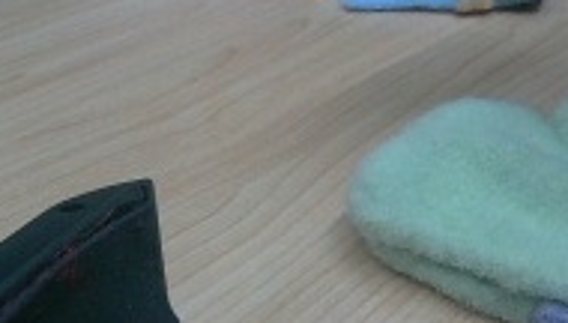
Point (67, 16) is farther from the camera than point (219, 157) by 14.2 cm.
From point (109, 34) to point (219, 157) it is 14.3 cm.
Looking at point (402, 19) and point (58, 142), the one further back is point (402, 19).
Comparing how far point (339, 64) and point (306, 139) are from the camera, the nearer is point (306, 139).
